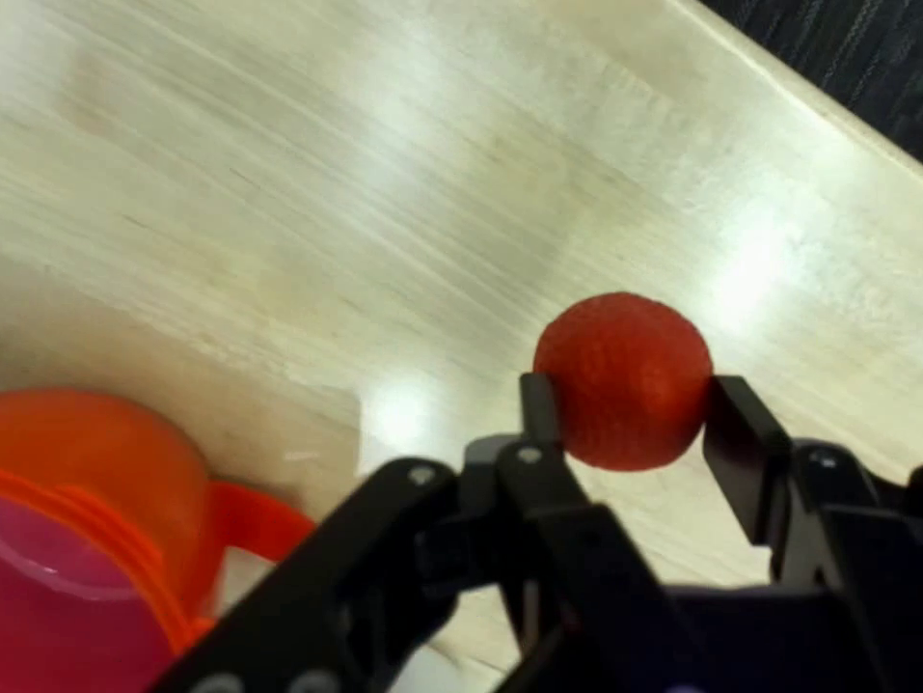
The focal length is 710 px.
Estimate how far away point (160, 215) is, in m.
0.23
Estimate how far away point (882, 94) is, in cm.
115.5
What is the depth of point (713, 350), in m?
0.25
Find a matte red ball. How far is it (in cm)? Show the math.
Location: (625, 361)
Edge pixels: (595, 296), (664, 464)
Size in the image = √((664 − 595)² + (464 − 296)²) = 182 px
True size ≈ 4.2 cm
Distance = focal length × true size / size in the image = 710 × 4.2 / 182 = 16.4 cm
